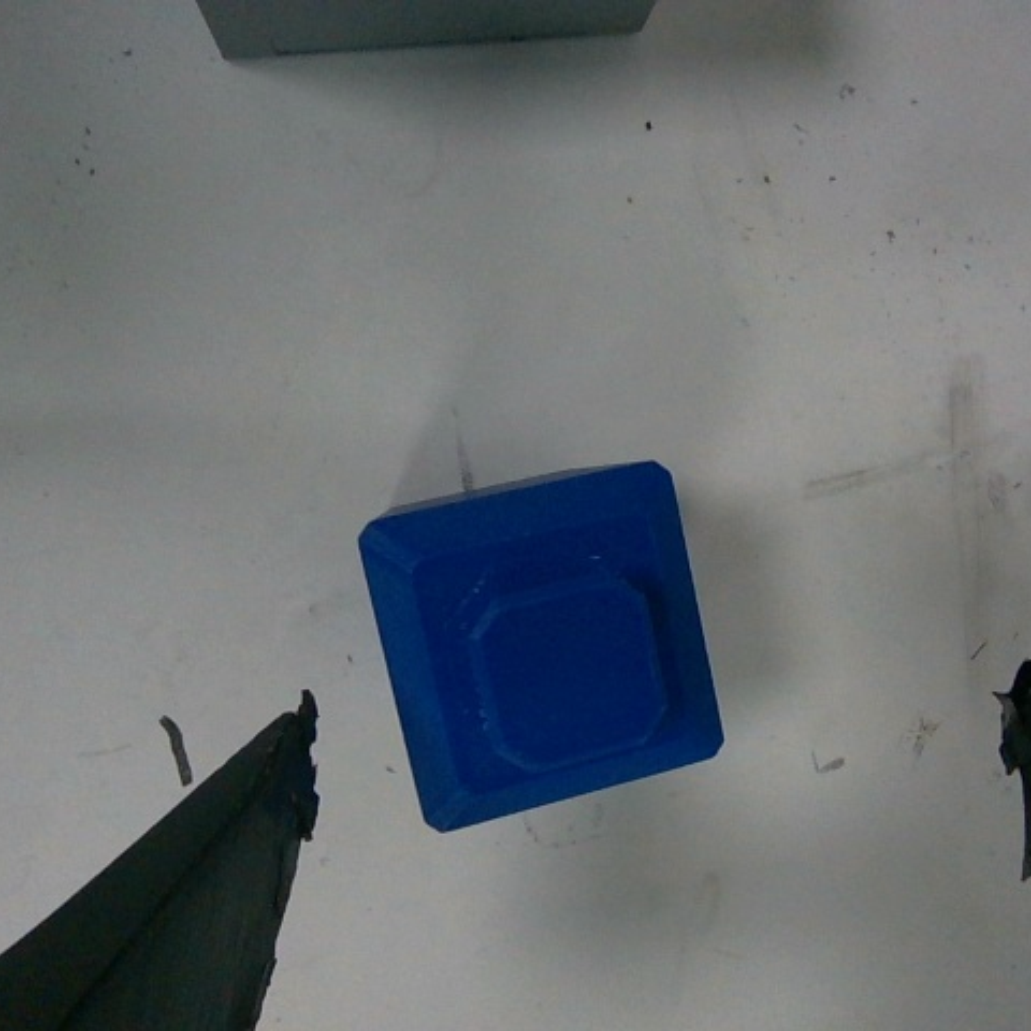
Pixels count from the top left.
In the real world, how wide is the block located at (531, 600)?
roughly 1.7 inches
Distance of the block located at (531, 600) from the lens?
Approximately 4.1 inches.
